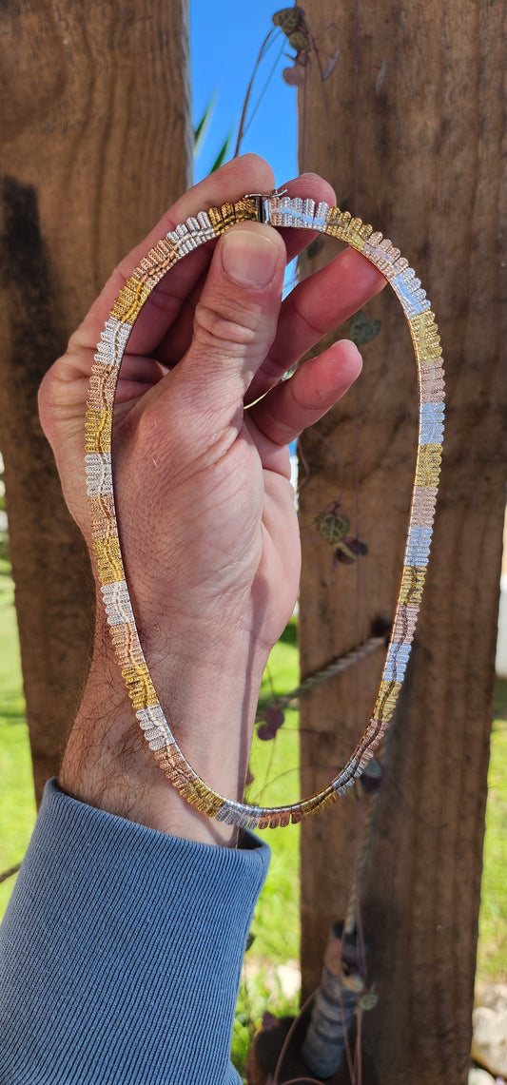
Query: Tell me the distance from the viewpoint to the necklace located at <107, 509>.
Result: 28.1 cm.
